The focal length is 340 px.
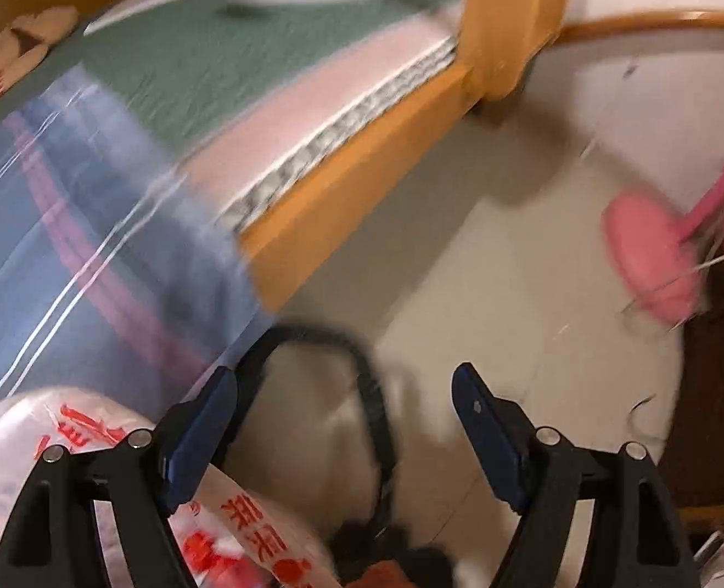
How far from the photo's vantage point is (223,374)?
0.324 ft

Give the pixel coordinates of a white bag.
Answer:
[93,446]

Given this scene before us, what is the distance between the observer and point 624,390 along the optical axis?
50.9 cm

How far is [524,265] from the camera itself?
24.42 inches

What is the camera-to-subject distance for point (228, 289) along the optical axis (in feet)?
0.69

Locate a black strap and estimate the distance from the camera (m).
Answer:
[372,391], 0.294 m

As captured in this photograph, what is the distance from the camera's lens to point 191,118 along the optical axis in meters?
0.24

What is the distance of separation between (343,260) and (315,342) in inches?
13.34

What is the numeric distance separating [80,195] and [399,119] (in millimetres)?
295

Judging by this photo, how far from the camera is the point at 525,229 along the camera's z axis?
26.00 inches

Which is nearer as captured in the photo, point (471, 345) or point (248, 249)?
point (248, 249)

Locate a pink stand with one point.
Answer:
[680, 249]

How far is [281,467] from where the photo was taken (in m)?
0.45

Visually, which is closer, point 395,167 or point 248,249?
point 248,249

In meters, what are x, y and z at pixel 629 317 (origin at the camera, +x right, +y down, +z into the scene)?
(0.599, 0.060, 0.580)

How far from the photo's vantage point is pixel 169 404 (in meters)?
0.20

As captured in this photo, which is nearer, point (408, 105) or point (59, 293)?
point (59, 293)

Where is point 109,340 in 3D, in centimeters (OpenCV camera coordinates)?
(-15.5, 3.1, 16.4)

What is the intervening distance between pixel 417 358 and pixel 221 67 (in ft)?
1.61

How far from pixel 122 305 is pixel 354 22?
0.42 m
